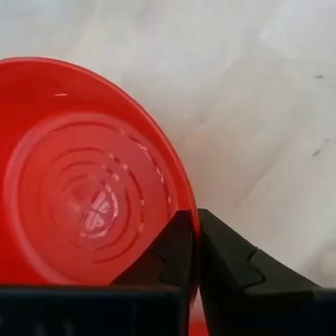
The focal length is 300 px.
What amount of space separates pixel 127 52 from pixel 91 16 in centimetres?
2.7

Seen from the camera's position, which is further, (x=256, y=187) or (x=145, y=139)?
(x=256, y=187)

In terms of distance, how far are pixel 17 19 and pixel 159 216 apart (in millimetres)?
134

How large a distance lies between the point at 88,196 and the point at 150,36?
0.293 ft

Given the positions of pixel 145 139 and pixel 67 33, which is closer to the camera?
pixel 145 139

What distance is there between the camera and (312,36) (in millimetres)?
151

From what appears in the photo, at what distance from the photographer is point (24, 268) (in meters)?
0.14

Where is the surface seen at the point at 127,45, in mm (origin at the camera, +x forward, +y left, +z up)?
(160, 22, 65)

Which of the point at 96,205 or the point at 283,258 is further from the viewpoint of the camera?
the point at 283,258

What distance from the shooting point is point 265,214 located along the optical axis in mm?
166

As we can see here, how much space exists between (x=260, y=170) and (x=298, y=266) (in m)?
0.06

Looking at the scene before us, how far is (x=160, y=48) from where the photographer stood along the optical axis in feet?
0.52

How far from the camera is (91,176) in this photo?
13.5 centimetres

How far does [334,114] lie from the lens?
155 mm

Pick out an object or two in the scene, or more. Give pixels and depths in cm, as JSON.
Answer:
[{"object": "plain red mini bowl", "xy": [48, 187], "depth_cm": 13.9}]

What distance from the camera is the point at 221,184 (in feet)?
0.54

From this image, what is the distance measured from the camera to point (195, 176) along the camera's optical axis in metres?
0.17

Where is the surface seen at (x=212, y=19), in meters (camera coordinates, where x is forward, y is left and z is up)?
(0.154, -0.022, 0.075)
